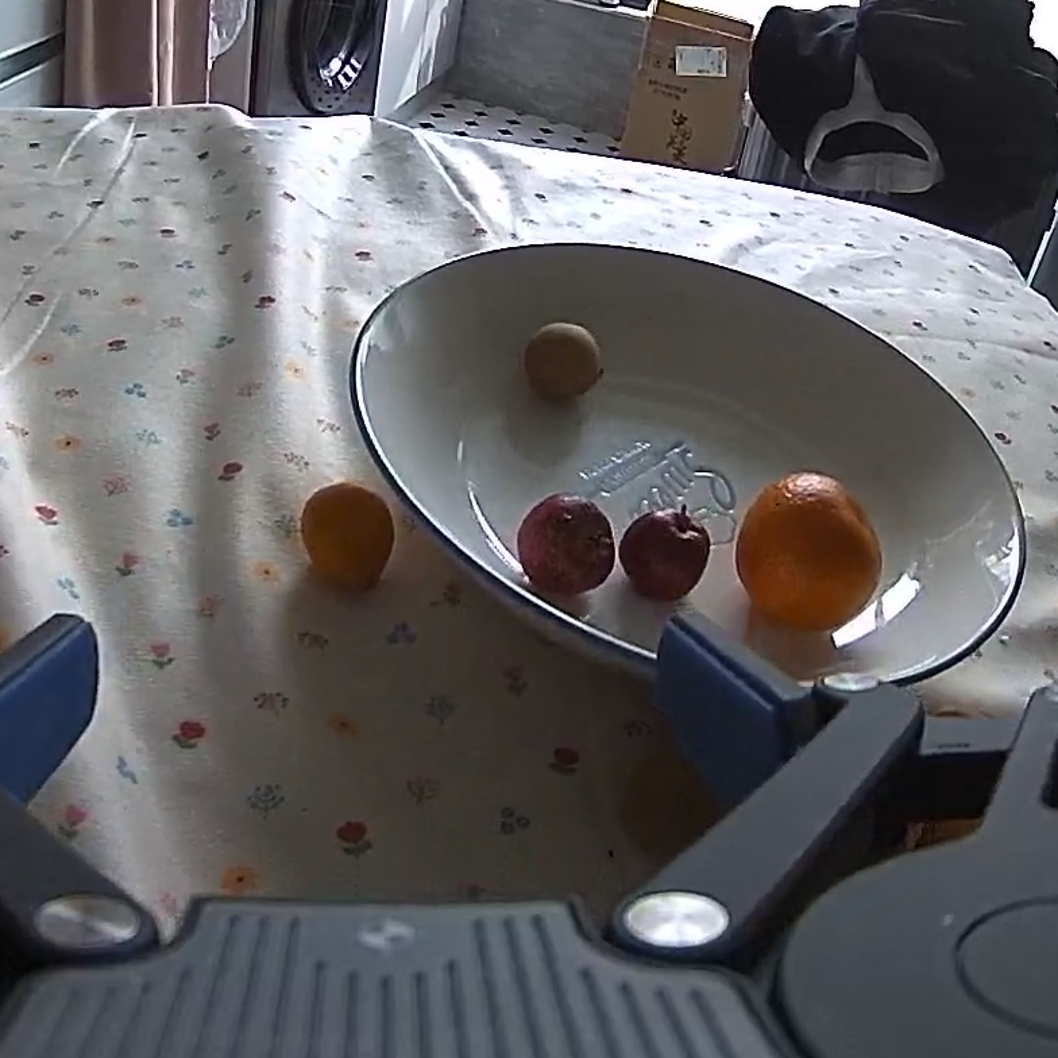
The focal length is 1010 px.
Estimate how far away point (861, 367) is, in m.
0.33
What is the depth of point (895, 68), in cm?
109.8
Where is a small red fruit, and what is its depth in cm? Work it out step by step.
Location: (568, 551)
Opposite edges: (516, 545), (614, 545)
Size in the image = 614 - 516 = 98 px
Real size: about 2.6 cm
Depth = focal length * real size / size in the image = 1010 * 2.6 / 98 = 26.8 cm
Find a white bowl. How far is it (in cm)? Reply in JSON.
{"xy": [733, 381], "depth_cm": 34.4}
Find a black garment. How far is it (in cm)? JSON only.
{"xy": [943, 39], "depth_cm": 105.9}
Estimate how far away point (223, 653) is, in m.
0.24
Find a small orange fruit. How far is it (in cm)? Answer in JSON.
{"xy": [809, 551], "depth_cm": 24.1}
